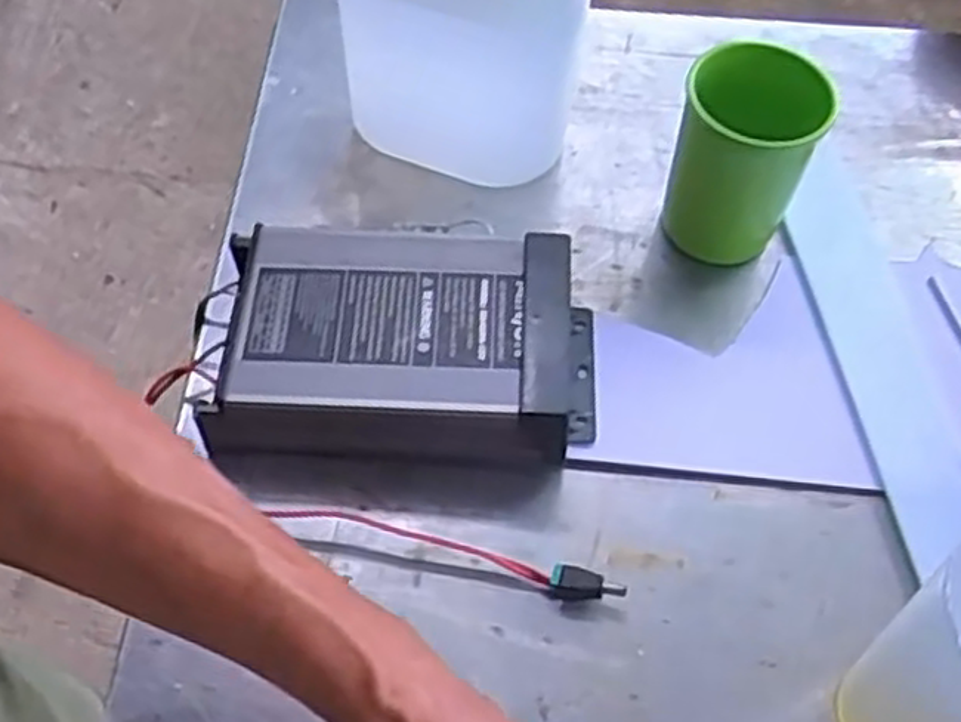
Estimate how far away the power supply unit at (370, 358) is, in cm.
51.4
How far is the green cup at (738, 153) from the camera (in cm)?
55.9
